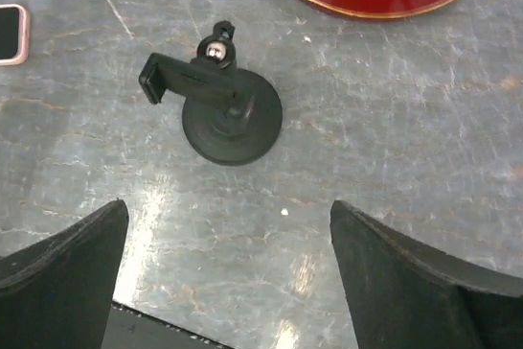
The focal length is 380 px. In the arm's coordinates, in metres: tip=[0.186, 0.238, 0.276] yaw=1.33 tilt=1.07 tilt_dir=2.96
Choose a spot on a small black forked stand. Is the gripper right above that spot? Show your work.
Small black forked stand: at (222, 121)
Spot straight below the gripper: (253, 223)
Gap right in the image ≈ -0.032 m
Gap up in the image ≈ 0.108 m
Image right, in the arm's axes = (cos(yaw), sin(yaw)) = (cos(1.33), sin(1.33)) = (0.238, 0.971)
Image up, in the arm's axes = (-sin(yaw), cos(yaw)) = (-0.971, 0.238)
Move = gap right · image right + gap up · image up = -0.032 · (0.238, 0.971) + 0.108 · (-0.971, 0.238) = (-0.112, -0.005) m
New position = tip + move = (0.186, 0.238) + (-0.112, -0.005) = (0.074, 0.233) m
Length of the move = √((-0.112)² + (-0.005)²) = 0.112 m
Lined up (within 0.02 m)? 0.112 ≥ 0.02, so no
